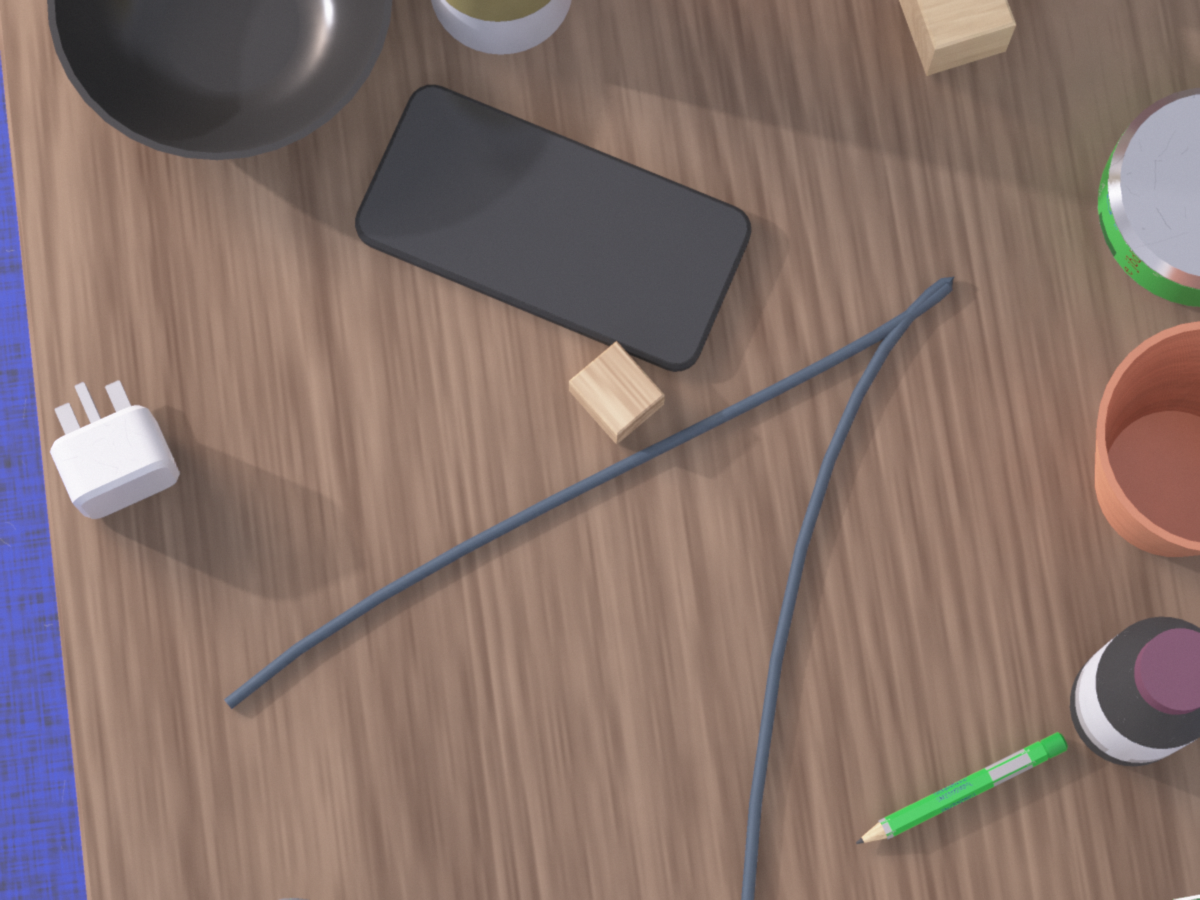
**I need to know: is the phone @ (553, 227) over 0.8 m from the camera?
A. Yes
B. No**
A. Yes

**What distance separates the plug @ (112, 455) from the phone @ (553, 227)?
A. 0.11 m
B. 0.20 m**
B. 0.20 m

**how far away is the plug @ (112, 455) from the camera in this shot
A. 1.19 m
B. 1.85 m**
A. 1.19 m

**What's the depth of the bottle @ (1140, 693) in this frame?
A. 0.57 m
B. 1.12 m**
B. 1.12 m

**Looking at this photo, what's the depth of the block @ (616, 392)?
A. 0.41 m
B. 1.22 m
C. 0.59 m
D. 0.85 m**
B. 1.22 m

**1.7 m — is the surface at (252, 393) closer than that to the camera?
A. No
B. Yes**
B. Yes

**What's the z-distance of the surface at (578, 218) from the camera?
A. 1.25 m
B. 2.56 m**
A. 1.25 m

